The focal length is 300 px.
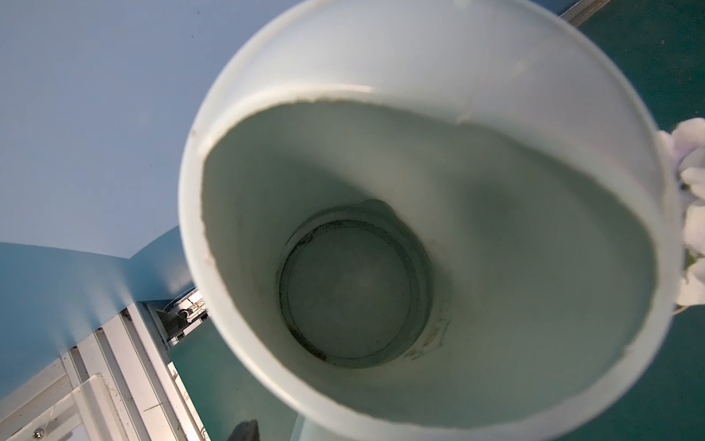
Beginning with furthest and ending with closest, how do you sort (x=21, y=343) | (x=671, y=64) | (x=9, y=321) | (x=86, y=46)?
(x=671, y=64)
(x=21, y=343)
(x=9, y=321)
(x=86, y=46)

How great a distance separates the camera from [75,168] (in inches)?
5.66

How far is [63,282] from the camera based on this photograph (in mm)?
190

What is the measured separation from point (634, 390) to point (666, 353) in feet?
0.12

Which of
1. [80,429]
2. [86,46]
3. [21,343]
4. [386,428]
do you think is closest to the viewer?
[386,428]

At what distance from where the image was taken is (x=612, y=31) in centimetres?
34.5

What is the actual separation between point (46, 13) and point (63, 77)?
2.3 centimetres

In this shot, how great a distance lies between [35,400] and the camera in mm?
237

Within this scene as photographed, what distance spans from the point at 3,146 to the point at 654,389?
0.43 metres

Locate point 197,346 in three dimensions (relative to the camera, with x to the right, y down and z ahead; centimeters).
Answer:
(-14.4, 11.0, 25.3)

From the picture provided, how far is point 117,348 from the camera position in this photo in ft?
0.82

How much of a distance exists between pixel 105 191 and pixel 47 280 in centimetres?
8.5

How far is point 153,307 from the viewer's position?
0.911 ft

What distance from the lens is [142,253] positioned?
0.723 ft

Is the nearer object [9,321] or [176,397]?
[9,321]

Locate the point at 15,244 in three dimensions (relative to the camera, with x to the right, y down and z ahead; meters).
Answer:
(-0.193, 0.012, 0.149)

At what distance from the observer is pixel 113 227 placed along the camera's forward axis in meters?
0.18

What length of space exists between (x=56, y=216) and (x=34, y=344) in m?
0.15

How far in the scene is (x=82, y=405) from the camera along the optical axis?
0.23 m

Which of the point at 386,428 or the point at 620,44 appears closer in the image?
the point at 386,428

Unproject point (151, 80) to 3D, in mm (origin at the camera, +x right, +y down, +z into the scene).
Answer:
(-98, -64, 140)

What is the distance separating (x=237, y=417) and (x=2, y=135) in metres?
0.24

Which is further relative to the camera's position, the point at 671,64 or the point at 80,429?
the point at 671,64
